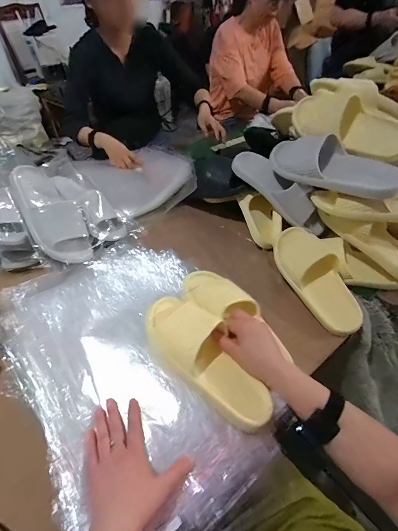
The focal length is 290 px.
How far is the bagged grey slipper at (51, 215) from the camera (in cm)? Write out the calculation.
Edge pixels: (28, 166), (74, 263)
Real size across the view: about 26.2 cm
Apparent size = sqrt((74 - 28)^2 + (263 - 166)^2) = 107 px
Depth = focal length * real size / apparent size = 290 * 26.2 / 107 = 71.0 cm
